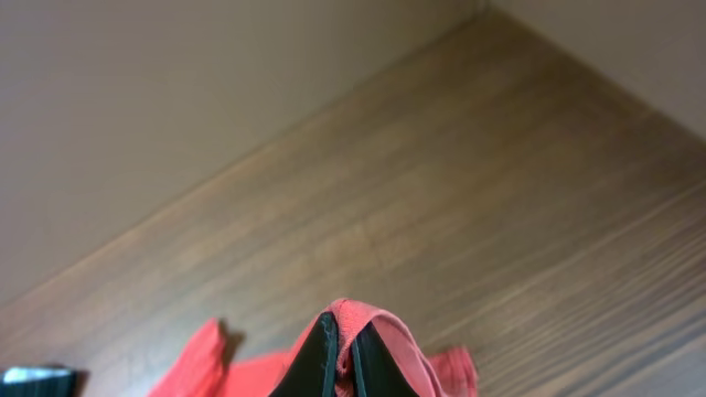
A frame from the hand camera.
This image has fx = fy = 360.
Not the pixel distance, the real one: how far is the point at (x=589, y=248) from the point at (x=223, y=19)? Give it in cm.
63.0 centimetres

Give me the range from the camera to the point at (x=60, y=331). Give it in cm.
70.1 centimetres

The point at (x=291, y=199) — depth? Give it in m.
0.680 metres

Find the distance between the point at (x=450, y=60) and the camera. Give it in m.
0.724 metres

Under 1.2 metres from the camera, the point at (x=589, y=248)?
Yes

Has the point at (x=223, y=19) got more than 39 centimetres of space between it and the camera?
Yes

